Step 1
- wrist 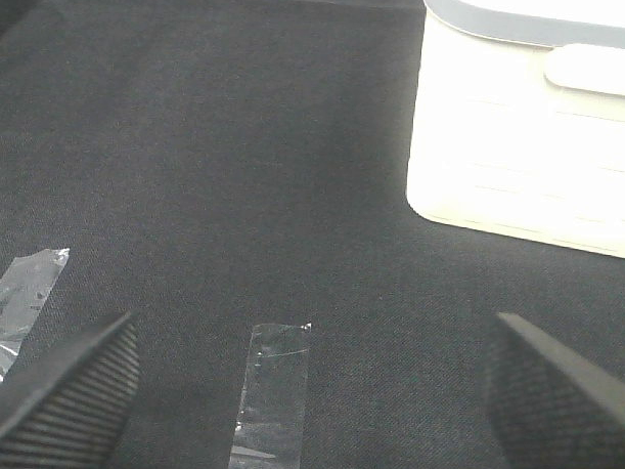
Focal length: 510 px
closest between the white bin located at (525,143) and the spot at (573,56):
The spot at (573,56).
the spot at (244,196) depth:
0.47 metres.
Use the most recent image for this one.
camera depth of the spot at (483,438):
0.34 metres.
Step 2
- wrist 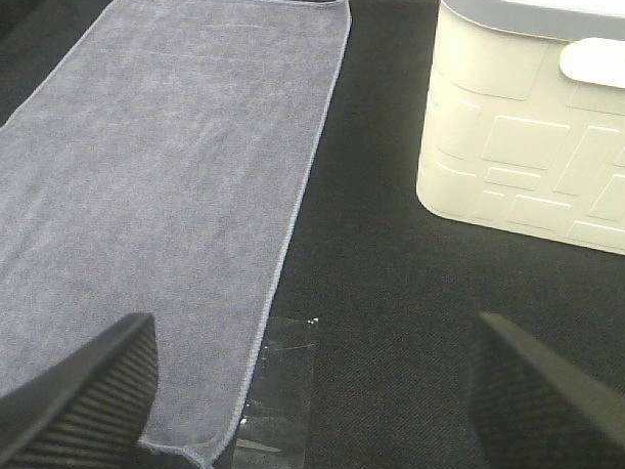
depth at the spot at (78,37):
0.62 metres.
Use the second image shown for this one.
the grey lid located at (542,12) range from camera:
0.28 metres.
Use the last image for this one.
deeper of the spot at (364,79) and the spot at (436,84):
The spot at (364,79).
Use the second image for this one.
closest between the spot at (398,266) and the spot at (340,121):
The spot at (398,266).
